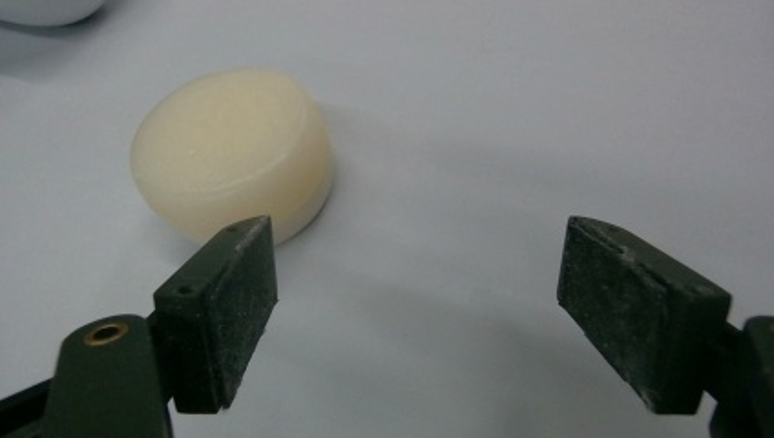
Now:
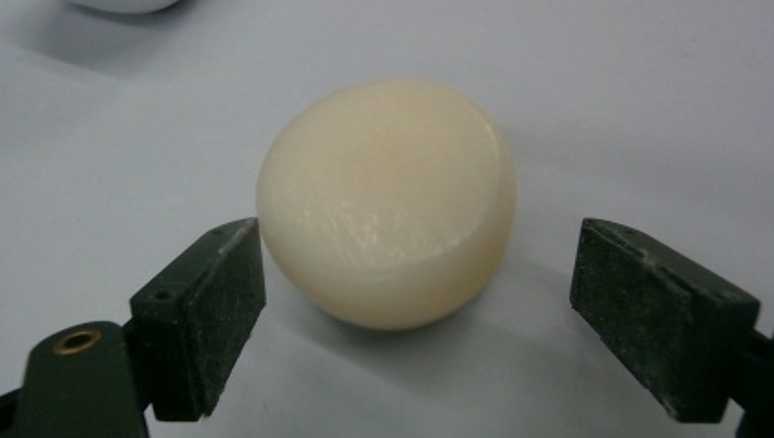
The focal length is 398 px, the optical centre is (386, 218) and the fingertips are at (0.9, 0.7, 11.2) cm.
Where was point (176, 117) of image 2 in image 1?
[85, 114]
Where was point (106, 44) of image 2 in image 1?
[23, 54]
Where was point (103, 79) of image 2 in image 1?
[18, 83]
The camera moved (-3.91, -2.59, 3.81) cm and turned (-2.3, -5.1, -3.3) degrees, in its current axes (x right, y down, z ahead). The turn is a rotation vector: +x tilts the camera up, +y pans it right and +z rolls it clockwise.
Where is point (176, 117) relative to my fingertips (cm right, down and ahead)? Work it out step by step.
In image 1: (85, 114)
Lens distortion: small
With the camera's turn undone = (85, 114) rotated by (2.3, 5.1, 3.3) degrees = (141, 88)
Shift in x = 141 - 176 = -35 px
Pixels from centre = 141 - 386 = -245 px
Depth = (focal length * move right - pixels from centre * move ahead) / shift = (398 * (-3.91) - (-245) * 3.81) / (-35) = (-1556.18 - (-933.45)) / (-35) = -622.73 / (-35) = 17.8 cm
Right of the camera = (x - centre x) * depth / focal length = (176 - 386) * 17.8 / 398 = -9.4 cm
Down from the camera = (y - centre y) * depth / focal length = (117 - 218) * 17.8 / 398 = -4.5 cm
From the fingertips = (right, down, depth) - fingertips = (-9.4, -4.5, 17.8) - (0.9, 0.7, 11.2) = (-10.3, -5.2, 6.6) cm
Between the fingers? no
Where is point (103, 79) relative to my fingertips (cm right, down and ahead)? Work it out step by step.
In image 1: (18, 83)
Lens distortion: small
With the camera's turn undone = (18, 83) rotated by (2.3, 5.1, 3.3) degrees = (82, 57)
Shift in y = 57 - 79 = -22 px
Pixels from centre = 57 - 218 = -161 px
Depth = (focal length * move down - pixels from centre * move ahead) / shift = (398 * (-2.59) - (-161) * 3.81) / (-22) = (-1030.82 - (-613.41)) / (-22) = -417.41 / (-22) = 19.0 cm
Right of the camera: about -13.7 cm
Down from the camera: about -6.7 cm
From the fingertips = (right, down, depth) - fingertips = (-13.7, -6.7, 19.0) - (0.9, 0.7, 11.2) = (-14.6, -7.4, 7.8) cm
Between the fingers? no
